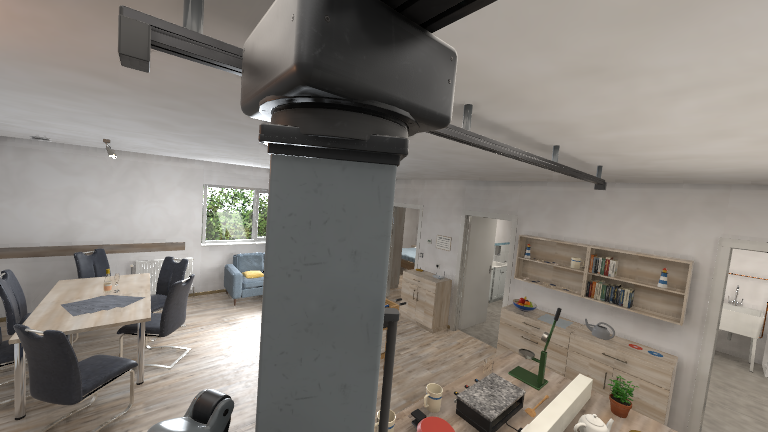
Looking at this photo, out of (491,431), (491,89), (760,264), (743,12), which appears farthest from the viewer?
(760,264)

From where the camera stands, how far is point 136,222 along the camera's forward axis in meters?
4.78

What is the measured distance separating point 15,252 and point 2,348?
2182 mm

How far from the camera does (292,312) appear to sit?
13.65 inches

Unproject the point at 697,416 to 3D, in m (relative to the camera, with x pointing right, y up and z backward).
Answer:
(2.965, -1.896, -2.707)

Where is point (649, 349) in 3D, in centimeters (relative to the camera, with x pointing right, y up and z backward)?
(270.7, -136.1, -291.9)

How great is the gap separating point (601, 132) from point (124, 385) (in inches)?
180.53

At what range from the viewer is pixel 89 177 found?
14.361 feet

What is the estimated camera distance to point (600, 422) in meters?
1.60

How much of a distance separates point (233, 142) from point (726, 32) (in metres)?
2.90

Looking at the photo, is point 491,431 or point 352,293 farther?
point 491,431

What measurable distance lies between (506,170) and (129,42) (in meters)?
3.03

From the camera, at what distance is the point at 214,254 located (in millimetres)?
5565

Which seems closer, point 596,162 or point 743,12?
point 743,12

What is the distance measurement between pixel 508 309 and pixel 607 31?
12.147 ft

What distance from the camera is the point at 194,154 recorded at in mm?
4185

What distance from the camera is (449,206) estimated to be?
498.6cm

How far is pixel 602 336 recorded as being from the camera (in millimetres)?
3055

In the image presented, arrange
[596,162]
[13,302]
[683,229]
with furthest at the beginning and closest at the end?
[13,302]
[683,229]
[596,162]

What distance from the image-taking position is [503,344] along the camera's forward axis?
146.50 inches

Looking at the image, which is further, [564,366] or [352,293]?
[564,366]

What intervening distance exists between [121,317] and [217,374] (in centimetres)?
115.2

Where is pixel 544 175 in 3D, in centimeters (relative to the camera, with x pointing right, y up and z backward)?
(175.4, 44.3, -312.8)
